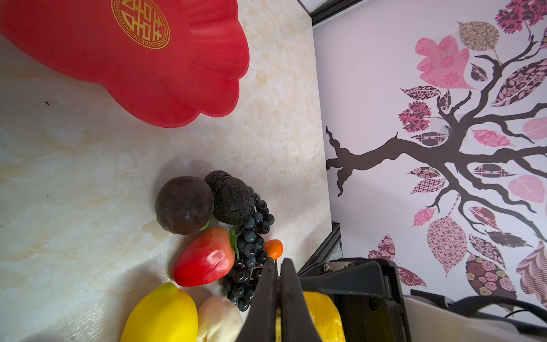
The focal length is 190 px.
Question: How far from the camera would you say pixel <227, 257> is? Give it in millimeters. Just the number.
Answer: 244

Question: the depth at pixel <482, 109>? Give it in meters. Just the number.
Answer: 0.497

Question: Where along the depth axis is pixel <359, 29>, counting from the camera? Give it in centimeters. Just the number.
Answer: 63.8

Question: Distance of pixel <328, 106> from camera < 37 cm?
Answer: No.

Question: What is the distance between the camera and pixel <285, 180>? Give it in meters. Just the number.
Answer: 0.462

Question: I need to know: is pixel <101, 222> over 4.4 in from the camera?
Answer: Yes.

